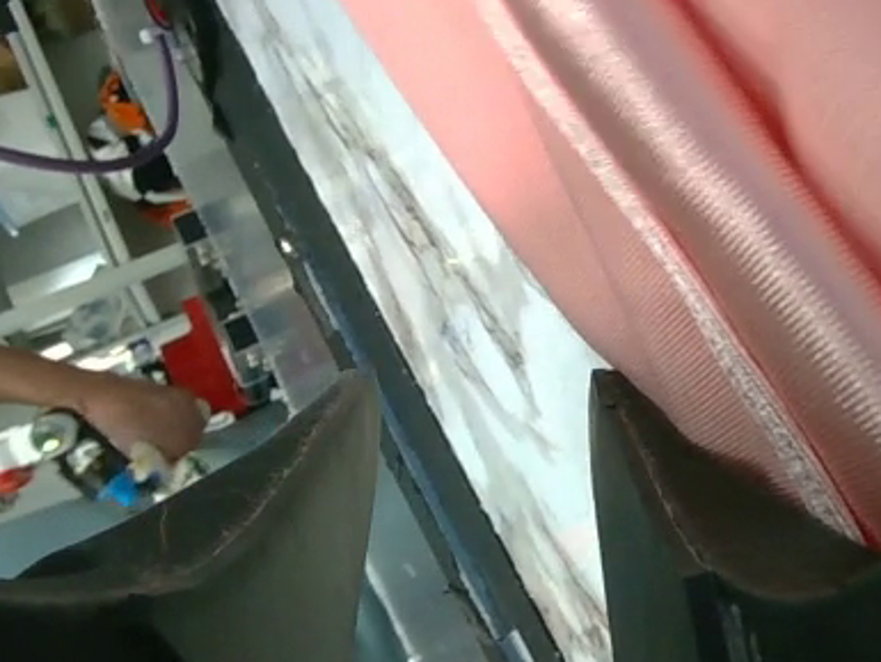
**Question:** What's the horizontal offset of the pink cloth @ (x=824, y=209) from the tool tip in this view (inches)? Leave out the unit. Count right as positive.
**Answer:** 1.3

